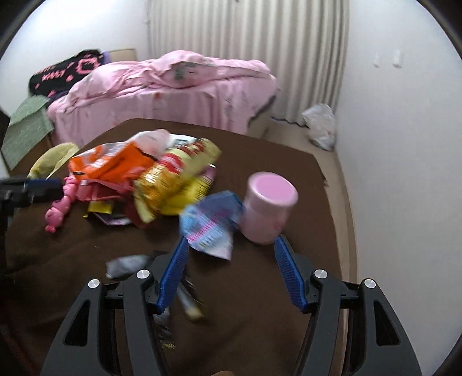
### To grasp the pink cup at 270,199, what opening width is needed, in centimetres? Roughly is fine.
Approx. 5 cm

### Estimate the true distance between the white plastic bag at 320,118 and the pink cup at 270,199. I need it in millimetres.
Approx. 1685 mm

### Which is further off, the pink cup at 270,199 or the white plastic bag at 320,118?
The white plastic bag

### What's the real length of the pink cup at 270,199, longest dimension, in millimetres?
Approx. 80 mm

